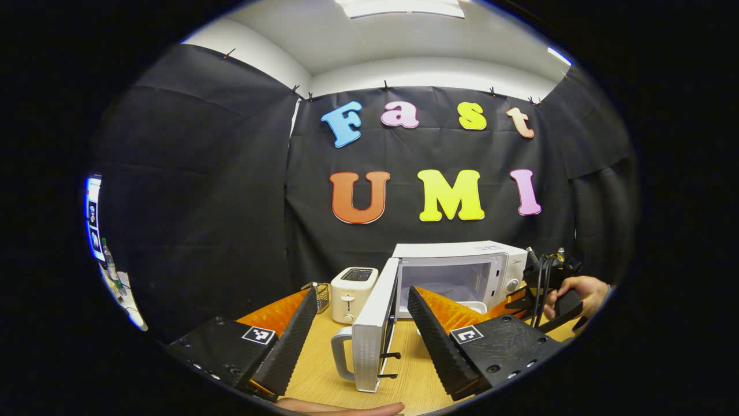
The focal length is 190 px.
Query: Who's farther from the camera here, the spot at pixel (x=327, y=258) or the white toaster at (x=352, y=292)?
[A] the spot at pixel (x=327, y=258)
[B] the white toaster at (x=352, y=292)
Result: [A]
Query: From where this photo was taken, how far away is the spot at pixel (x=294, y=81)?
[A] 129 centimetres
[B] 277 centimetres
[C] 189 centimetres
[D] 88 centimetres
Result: [A]
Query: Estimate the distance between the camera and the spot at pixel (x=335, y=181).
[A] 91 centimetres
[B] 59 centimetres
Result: [A]
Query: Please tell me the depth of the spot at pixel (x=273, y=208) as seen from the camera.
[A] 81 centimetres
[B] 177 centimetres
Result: [A]
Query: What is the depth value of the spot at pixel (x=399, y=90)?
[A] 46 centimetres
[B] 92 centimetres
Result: [B]
